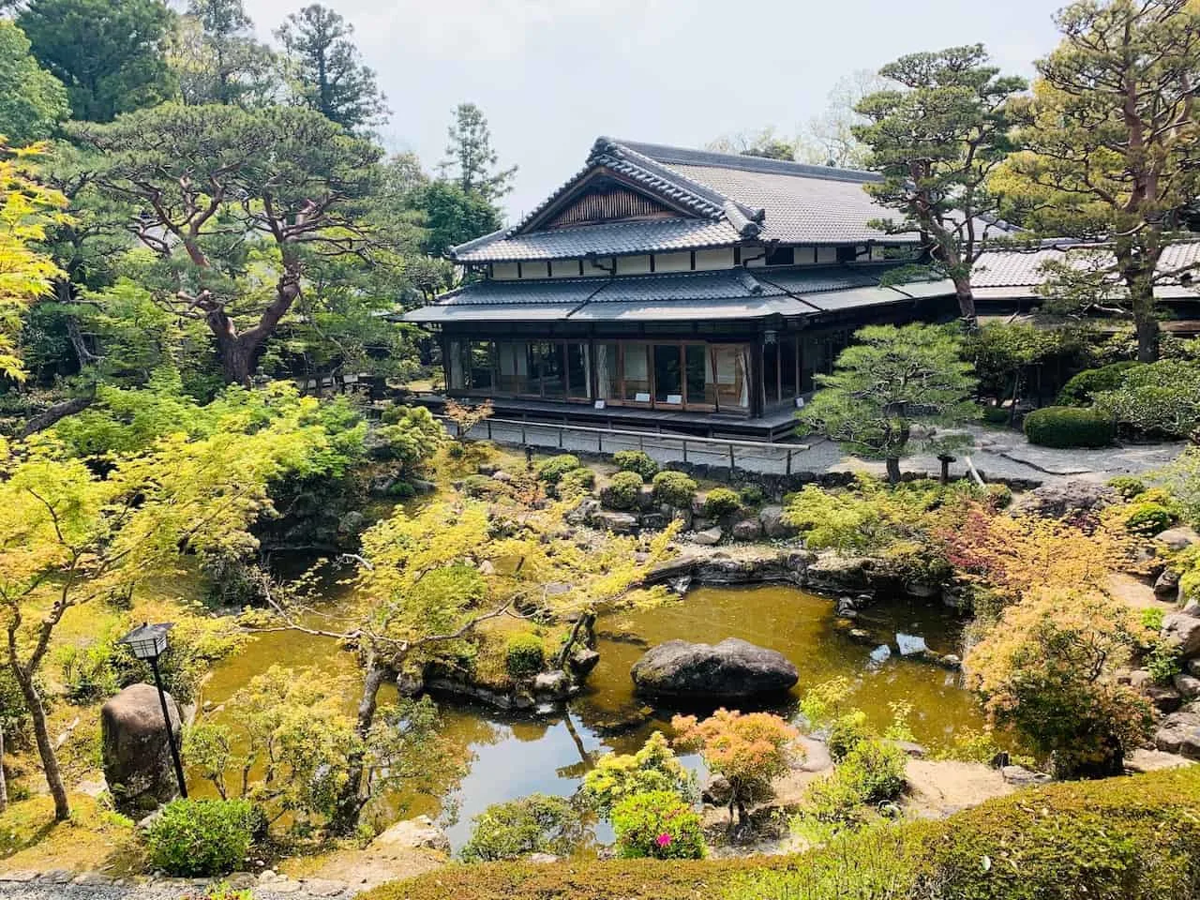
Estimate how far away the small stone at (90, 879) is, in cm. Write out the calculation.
Endpoints: (73, 880), (111, 880)
True size: about 35.4 cm
Size in pixels = 111 - 73 = 38 px
Focal length: about 800 px
Depth = focal length * true size / size in pixels = 800 * 35.4 / 38 = 745.3 cm
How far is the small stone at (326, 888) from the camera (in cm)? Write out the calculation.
Endpoints: (305, 887), (347, 890)
True size: about 37.7 cm
Size in pixels = sqrt((347 - 305)^2 + (890 - 887)^2) = 42 px
Depth = focal length * true size / size in pixels = 800 * 37.7 / 42 = 718.1 cm
